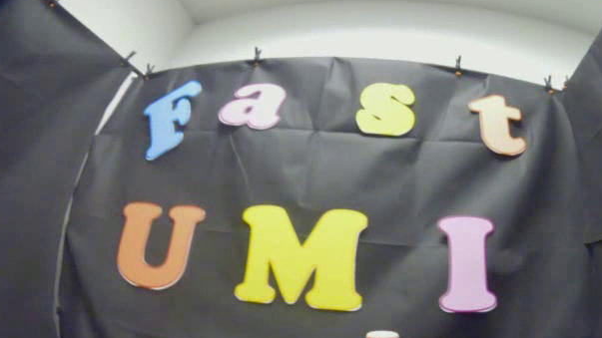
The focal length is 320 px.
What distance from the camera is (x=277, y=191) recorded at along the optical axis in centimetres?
94.2

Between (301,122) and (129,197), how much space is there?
65.9 cm

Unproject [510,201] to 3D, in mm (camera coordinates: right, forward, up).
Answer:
(607, 798, -83)

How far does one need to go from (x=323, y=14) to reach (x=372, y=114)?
0.844m

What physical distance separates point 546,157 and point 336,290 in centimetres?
85.5

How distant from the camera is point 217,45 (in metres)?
1.429

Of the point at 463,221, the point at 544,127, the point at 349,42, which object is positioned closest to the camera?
the point at 463,221

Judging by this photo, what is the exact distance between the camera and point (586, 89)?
0.771 meters

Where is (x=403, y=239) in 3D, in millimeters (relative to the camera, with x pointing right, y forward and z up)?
(276, 817, -216)

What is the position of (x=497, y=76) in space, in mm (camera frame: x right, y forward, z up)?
(740, 1092, 492)

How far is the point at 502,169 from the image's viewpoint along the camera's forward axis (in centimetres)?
88.0

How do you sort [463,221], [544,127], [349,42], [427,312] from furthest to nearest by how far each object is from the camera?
[349,42] → [544,127] → [463,221] → [427,312]

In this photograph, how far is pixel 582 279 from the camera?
0.606 meters

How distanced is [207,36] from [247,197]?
1152 millimetres

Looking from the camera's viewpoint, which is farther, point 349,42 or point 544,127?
point 349,42

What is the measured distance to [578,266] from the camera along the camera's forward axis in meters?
0.633

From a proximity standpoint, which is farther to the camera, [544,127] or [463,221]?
[544,127]

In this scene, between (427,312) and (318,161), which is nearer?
(427,312)

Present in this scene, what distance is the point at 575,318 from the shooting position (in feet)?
1.812

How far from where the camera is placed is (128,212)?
3.234ft

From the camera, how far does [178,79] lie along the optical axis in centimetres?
128.7

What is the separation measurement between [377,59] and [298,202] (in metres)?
0.738

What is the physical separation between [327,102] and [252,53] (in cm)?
51.7
